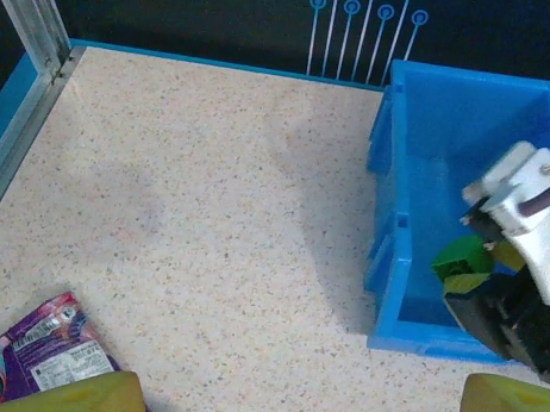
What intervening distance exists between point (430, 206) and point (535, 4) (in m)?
0.23

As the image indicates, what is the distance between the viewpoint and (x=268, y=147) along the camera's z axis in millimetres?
498

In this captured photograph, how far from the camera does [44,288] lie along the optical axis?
39.9cm

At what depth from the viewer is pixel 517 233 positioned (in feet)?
0.75

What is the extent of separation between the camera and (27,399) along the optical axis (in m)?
0.08

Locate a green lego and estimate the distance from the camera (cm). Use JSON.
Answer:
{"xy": [458, 256], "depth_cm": 33.4}

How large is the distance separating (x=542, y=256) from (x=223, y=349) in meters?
0.25

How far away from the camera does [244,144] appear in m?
0.50

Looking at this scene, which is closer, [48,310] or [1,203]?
[48,310]

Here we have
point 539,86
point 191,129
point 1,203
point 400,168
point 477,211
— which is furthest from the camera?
point 191,129

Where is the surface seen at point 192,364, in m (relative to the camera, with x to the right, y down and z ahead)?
(-0.066, 0.128, 0.370)

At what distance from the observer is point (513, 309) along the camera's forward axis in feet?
0.83

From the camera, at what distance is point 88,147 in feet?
1.59

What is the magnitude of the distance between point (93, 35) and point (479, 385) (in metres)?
0.63

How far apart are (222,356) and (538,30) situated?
464 mm

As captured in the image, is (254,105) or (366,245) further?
(254,105)

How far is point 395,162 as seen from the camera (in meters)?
0.35

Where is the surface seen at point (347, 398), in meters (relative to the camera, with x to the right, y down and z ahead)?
(0.057, 0.153, 0.360)
